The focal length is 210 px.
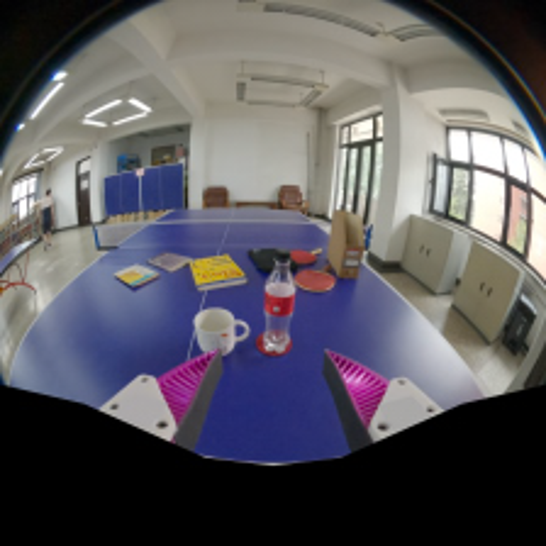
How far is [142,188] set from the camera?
206.38 inches

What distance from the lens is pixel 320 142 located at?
5687 mm

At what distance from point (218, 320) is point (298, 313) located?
25.8 centimetres

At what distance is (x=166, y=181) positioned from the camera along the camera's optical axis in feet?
17.316

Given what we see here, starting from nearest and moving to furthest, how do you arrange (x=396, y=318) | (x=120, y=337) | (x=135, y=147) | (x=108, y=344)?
(x=108, y=344) → (x=120, y=337) → (x=396, y=318) → (x=135, y=147)

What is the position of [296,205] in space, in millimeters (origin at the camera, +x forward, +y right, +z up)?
(6123, 680, 1978)

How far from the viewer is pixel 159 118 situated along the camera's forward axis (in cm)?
445.9

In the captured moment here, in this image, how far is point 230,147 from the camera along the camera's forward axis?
17.848 feet

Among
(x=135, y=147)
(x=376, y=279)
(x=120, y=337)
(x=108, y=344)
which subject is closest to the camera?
(x=108, y=344)

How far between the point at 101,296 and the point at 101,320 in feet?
0.577

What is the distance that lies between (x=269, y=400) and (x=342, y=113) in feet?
20.058

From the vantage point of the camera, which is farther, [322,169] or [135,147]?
[135,147]

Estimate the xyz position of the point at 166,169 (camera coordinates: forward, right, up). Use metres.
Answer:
(5.115, -3.098, 3.001)

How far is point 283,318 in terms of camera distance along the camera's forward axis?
43.5 centimetres

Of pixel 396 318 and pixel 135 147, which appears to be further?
pixel 135 147

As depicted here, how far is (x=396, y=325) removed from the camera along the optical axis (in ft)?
1.918

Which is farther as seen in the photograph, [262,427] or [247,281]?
[247,281]

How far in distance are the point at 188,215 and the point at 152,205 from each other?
15.652 feet

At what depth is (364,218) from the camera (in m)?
4.442

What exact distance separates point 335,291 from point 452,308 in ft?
8.145

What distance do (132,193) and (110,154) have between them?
248.6 centimetres

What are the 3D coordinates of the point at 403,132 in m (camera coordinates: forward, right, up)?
(2.147, 1.915, 2.054)

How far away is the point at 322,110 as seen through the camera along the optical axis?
16.879ft
